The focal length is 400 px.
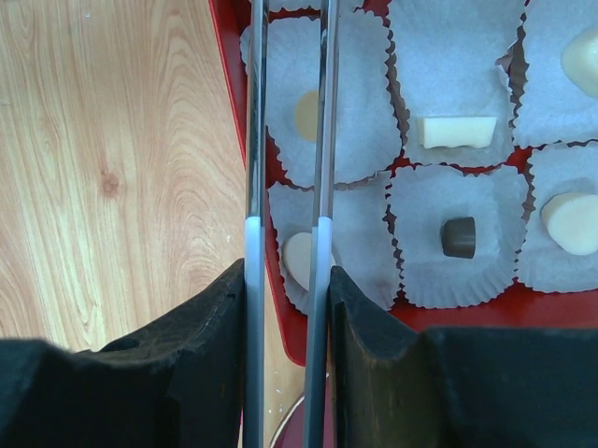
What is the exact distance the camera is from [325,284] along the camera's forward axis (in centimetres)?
12.4

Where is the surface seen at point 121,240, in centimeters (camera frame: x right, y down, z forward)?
(-11.2, 1.0, 25.5)

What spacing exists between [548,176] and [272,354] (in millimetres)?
197

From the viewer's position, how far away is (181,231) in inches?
9.85

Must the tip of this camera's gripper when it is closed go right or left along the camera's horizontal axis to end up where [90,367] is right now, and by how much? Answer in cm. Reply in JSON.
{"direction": "left", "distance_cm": 1.9}

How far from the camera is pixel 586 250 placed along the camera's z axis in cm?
21.3

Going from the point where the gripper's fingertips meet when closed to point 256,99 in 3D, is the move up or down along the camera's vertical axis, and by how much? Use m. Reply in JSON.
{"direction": "up", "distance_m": 0.057}

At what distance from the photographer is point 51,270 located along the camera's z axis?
26.5 cm

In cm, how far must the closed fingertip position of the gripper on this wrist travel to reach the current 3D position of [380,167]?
9.3

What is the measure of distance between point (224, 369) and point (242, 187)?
0.147 metres

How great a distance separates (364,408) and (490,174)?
0.178 m

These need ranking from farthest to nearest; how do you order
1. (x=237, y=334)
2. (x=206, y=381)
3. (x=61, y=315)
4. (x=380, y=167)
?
1. (x=61, y=315)
2. (x=380, y=167)
3. (x=237, y=334)
4. (x=206, y=381)

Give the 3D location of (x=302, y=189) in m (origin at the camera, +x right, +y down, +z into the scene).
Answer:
(0.002, -0.019, 0.219)

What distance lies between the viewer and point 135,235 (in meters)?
0.253

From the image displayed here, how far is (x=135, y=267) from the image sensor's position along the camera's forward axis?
259mm

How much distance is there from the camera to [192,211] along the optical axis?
0.807 ft

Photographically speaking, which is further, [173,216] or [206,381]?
[173,216]

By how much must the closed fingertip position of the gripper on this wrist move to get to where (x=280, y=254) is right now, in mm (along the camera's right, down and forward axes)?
(-7, 0, 77)

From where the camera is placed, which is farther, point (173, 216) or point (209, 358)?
point (173, 216)

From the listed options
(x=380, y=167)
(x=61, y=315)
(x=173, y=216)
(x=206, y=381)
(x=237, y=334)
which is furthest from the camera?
(x=61, y=315)

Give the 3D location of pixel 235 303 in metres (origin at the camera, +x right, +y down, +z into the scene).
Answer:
(-0.018, 0.023, 0.116)

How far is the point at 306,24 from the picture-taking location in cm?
19.5

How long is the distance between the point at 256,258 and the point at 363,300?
36 millimetres

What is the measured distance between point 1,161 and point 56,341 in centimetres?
12.5

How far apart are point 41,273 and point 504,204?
0.289m

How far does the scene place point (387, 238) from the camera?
0.225 meters

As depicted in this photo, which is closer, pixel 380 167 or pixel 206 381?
pixel 206 381
